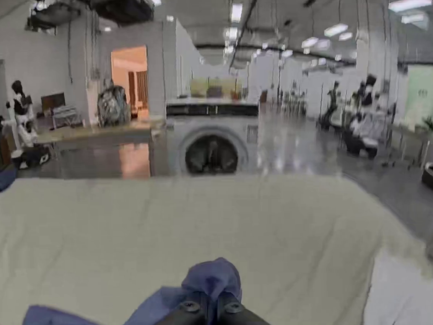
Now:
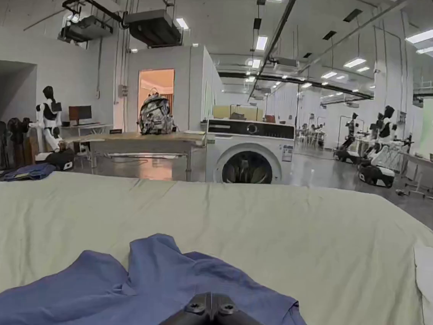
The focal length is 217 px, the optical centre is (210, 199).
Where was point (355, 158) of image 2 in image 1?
[338, 128]
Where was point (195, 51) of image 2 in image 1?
[167, 26]
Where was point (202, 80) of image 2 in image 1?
[176, 55]
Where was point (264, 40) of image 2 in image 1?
[239, 9]
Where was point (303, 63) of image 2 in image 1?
[282, 31]
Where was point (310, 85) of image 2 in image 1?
[291, 54]
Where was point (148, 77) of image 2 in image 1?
[120, 57]
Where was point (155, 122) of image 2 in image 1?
[111, 112]
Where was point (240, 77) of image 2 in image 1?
[218, 48]
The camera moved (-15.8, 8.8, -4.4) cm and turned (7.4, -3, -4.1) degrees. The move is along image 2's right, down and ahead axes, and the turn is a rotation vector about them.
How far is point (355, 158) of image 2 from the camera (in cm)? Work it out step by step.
Same point in image 1: (338, 128)
Lens distortion: too large to triangulate
Depth by eye ≈ 528.4 cm
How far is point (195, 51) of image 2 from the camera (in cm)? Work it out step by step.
Same point in image 1: (167, 26)
Lens distortion: too large to triangulate
Depth by eye ≈ 542.2 cm
